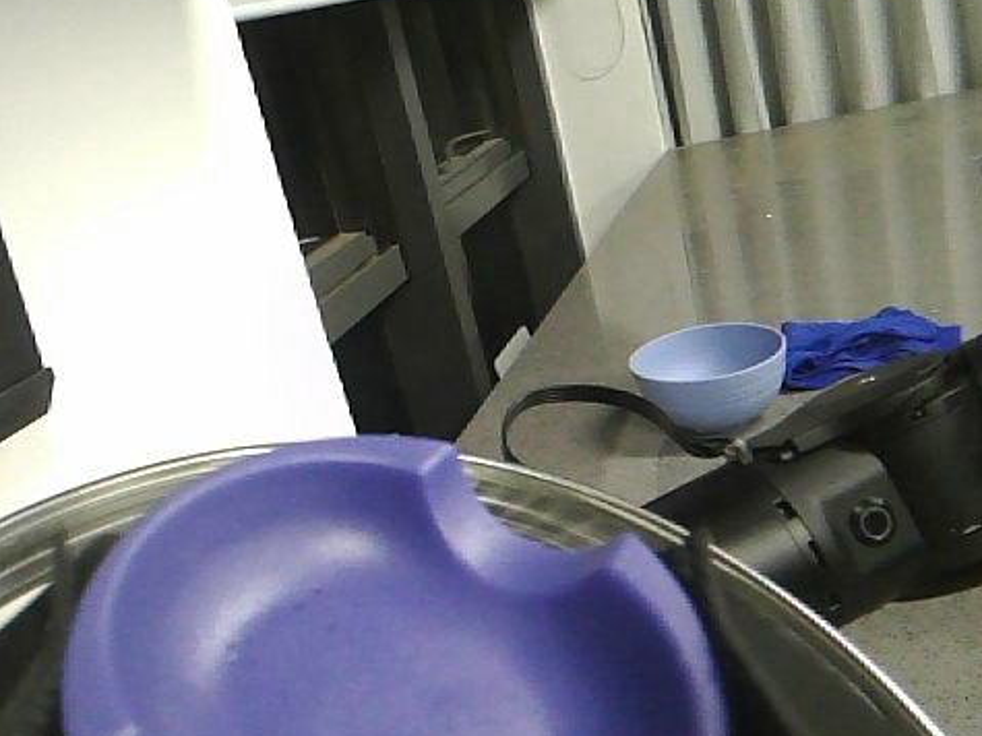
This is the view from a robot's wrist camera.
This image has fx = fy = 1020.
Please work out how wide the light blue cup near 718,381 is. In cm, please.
The light blue cup near 718,381: about 13.0 centimeters.
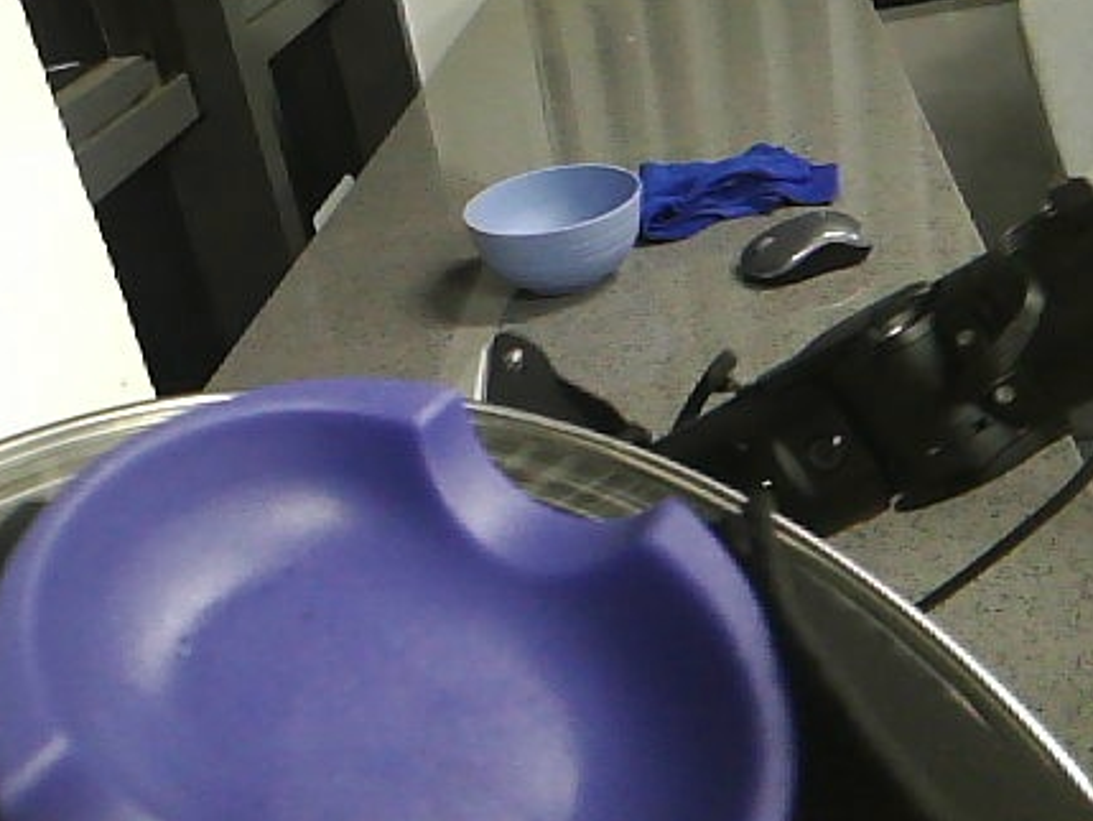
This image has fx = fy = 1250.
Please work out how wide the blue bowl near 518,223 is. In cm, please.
The blue bowl near 518,223: about 12.6 centimeters.
